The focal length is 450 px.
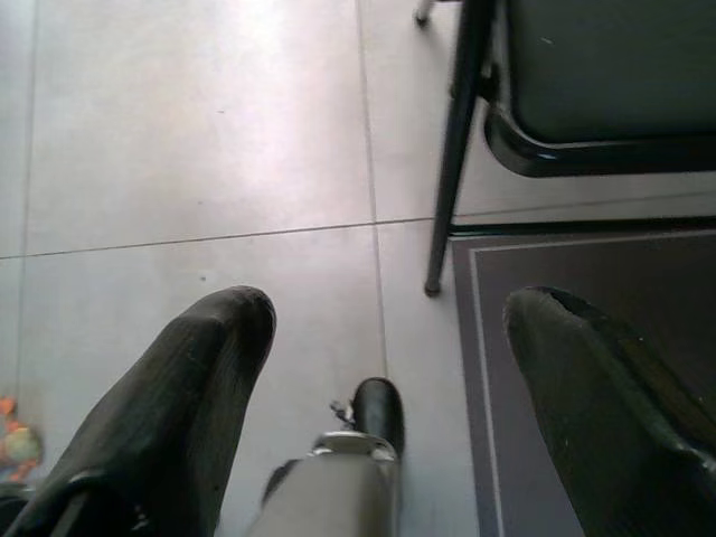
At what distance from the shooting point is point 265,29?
2.313 ft

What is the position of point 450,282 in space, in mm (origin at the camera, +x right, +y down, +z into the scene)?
(128, 27, 634)

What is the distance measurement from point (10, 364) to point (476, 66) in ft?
2.608

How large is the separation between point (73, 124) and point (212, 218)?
288 millimetres

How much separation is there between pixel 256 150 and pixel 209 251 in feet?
0.550

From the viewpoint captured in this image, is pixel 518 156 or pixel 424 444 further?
pixel 424 444

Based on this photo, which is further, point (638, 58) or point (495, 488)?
point (495, 488)

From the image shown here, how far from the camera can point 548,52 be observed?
24.2cm

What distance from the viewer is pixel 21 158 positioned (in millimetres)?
731

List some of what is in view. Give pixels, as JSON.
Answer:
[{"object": "dark mat", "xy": [515, 425]}]

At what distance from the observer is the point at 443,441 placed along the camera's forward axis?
61.2 centimetres

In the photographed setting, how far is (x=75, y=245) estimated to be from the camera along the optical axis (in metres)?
0.704

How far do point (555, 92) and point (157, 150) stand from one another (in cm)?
63.0

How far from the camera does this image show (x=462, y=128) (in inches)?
10.67

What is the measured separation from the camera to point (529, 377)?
0.093m

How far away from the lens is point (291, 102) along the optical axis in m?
0.689

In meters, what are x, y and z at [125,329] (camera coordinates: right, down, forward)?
(-0.350, 0.100, 0.679)
